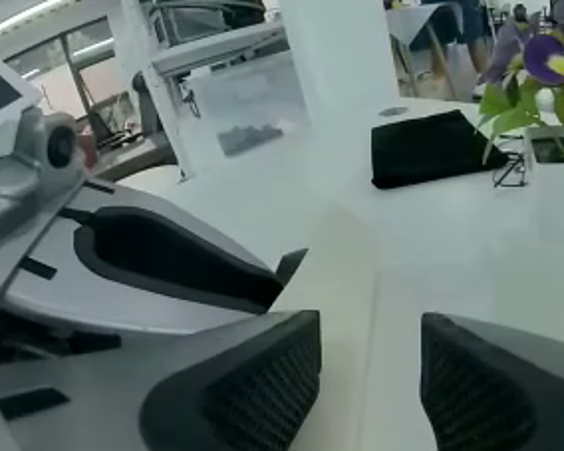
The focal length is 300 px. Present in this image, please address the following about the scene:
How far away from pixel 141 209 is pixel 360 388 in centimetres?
13.8

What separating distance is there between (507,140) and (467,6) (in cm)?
176.2

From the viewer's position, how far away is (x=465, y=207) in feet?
0.719

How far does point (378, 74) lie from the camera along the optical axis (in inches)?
31.60

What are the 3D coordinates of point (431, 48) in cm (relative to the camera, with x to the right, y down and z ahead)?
(85.3, -105.0, 143.1)

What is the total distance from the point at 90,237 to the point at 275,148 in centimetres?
43.6

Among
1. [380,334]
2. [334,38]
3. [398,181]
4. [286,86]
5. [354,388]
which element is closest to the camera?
[354,388]

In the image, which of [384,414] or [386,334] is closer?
[384,414]

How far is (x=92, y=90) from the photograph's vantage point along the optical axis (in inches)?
202.72

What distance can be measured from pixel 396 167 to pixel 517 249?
162 mm

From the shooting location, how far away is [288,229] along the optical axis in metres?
0.294

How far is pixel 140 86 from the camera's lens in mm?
2402

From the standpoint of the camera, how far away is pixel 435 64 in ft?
4.860

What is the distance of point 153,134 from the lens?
7.186 ft

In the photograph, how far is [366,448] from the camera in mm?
119

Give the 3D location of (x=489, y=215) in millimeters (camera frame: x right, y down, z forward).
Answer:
(161, -3, 200)

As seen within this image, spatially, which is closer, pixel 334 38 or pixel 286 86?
pixel 334 38

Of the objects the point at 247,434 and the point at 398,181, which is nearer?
the point at 247,434

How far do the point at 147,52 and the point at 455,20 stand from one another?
5.327ft

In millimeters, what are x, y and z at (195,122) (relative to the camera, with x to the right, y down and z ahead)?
(-322, -359, 1067)

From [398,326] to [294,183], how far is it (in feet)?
0.807

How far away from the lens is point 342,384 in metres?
0.149

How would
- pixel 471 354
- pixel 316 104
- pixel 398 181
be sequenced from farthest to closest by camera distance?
pixel 316 104, pixel 398 181, pixel 471 354
